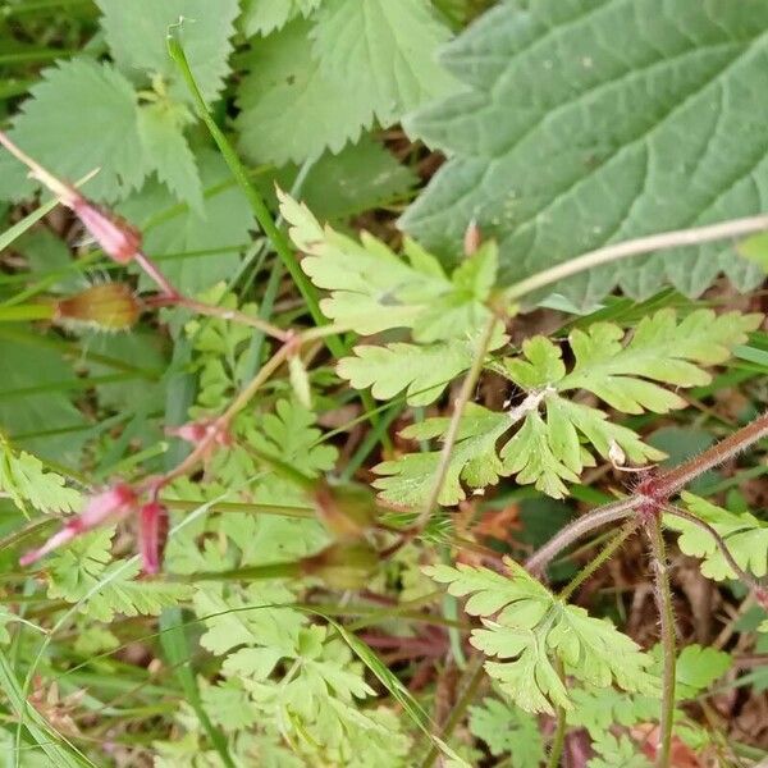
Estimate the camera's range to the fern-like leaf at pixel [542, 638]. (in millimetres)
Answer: From the viewpoint of this photo, the fern-like leaf at pixel [542, 638] is 196mm away.
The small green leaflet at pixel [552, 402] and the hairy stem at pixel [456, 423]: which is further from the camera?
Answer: Of the pair the small green leaflet at pixel [552, 402] and the hairy stem at pixel [456, 423], the one farther out is the small green leaflet.
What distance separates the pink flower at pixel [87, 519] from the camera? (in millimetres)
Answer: The pink flower at pixel [87, 519] is at a depth of 155mm.
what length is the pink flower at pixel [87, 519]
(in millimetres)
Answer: Measured end to end, the pink flower at pixel [87, 519] is approximately 14mm.
